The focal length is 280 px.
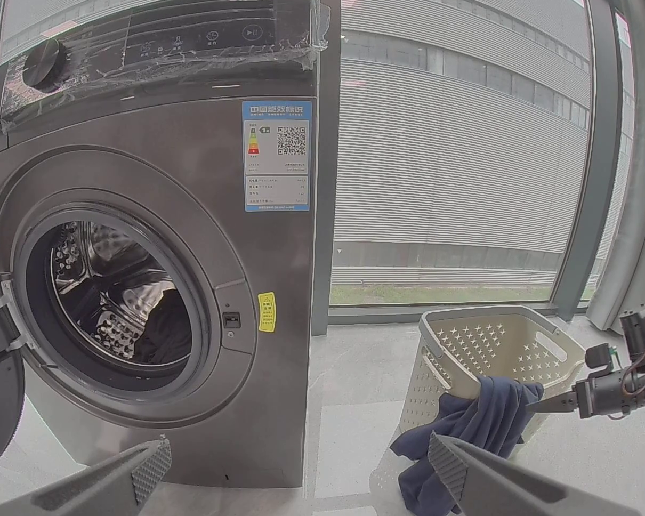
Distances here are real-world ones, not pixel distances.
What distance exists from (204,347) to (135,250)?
0.373m

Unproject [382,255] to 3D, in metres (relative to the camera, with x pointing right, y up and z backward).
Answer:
(0.260, 0.016, -1.208)

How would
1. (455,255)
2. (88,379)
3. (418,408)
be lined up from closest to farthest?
(88,379), (418,408), (455,255)

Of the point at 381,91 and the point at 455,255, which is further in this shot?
the point at 455,255

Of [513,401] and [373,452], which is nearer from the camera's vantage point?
[513,401]

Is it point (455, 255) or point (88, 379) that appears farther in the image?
point (455, 255)

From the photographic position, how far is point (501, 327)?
2.227ft

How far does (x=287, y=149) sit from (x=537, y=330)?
2.511 ft

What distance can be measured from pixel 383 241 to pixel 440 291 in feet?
1.375

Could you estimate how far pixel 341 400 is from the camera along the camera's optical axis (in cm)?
77.5

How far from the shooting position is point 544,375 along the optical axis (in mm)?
580

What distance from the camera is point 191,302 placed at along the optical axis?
0.314m

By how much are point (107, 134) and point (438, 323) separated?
69.3 centimetres

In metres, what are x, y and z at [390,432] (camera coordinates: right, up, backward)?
(0.201, -0.474, -0.666)

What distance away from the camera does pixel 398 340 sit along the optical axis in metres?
1.098

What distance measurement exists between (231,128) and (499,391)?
0.515 metres

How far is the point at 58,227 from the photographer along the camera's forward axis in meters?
0.299

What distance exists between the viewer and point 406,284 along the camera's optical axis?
1.273 metres

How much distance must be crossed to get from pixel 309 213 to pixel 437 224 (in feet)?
3.443

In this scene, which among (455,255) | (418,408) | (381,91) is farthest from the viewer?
(455,255)

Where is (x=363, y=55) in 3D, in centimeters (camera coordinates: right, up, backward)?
(16.4, 76.0, -93.8)

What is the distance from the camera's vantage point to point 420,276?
127.3 centimetres

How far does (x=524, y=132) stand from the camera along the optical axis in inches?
44.02
